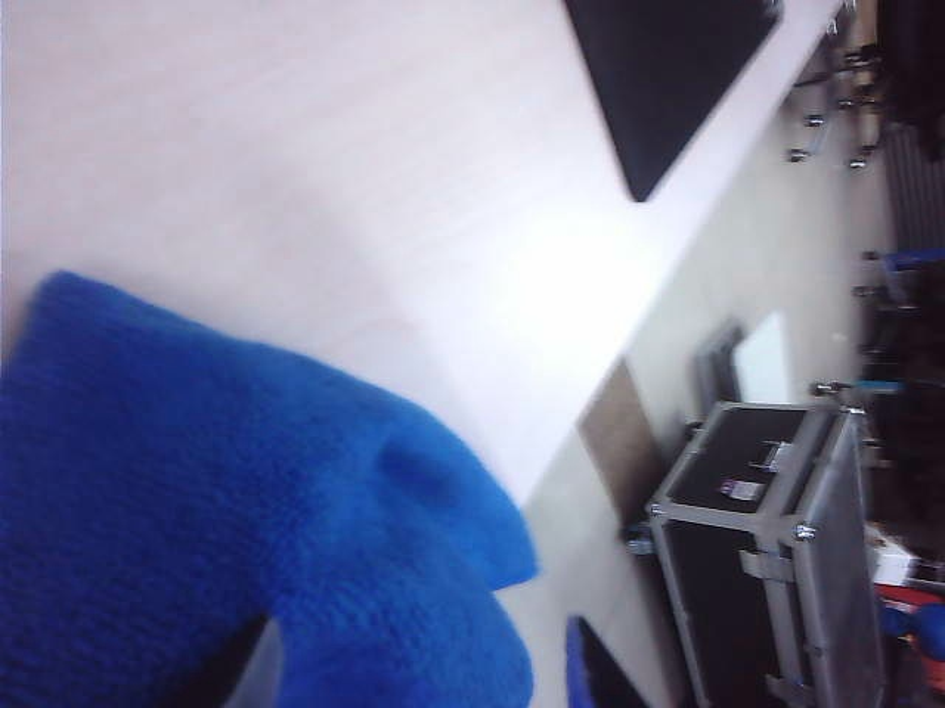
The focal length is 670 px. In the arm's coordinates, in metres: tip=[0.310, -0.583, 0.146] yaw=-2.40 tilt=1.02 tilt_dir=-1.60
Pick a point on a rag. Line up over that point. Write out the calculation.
Rag: at (222, 500)
Spot straight below the gripper: (278, 587)
Error right in the picture: about -0.007 m
Error up in the picture: about 0.015 m
Picture right, in the arm's axes = (cos(yaw), sin(yaw)) = (cos(-2.40), sin(-2.40)) = (-0.737, -0.675)
Picture up, in the arm's axes = (-sin(yaw), cos(yaw)) = (0.675, -0.737)
Move = error right * picture right + error up * picture up = -0.007 * (-0.737, -0.675) + 0.015 * (0.675, -0.737) = (0.015, -0.006) m
Goal = tip + move = (0.310, -0.583) + (0.015, -0.006) = (0.325, -0.589) m
Length of the move = sqrt(0.015^2 + (-0.006)^2) = 0.016 m
Already lined up (within 0.02 m)? 0.016 < 0.02, so yes
